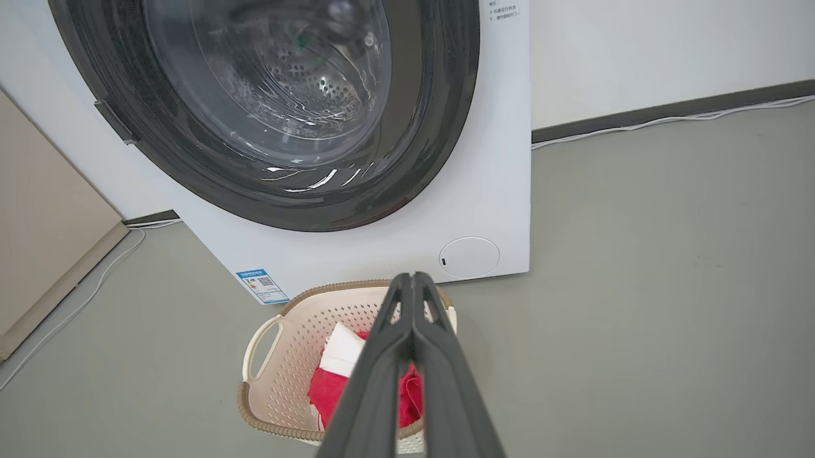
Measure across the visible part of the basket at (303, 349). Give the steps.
Actual size ~ 24.8 cm
Opposite edges: (268, 432), (332, 284)
Apparent size = sqrt((332 - 268)**2 + (432 - 284)**2) = 161 px
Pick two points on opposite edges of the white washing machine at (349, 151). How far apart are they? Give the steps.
Actual size ~ 58.4 cm
Opposite edges: (142, 151), (530, 151)
Apparent size = 530 - 142 = 388 px
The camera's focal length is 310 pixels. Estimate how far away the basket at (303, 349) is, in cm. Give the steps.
Distance = focal length * actual size / apparent size = 310 * 24.8 / 161 = 47.8 cm
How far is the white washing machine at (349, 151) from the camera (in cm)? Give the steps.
Distance = focal length * actual size / apparent size = 310 * 58.4 / 388 = 46.7 cm
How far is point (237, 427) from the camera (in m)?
0.57
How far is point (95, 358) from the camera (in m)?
0.82
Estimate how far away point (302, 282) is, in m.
0.70
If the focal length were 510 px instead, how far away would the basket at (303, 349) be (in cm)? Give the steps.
Distance = focal length * actual size / apparent size = 510 * 24.8 / 161 = 78.6 cm
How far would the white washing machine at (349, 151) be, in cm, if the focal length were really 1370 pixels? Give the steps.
Distance = focal length * actual size / apparent size = 1370 * 58.4 / 388 = 206.2 cm
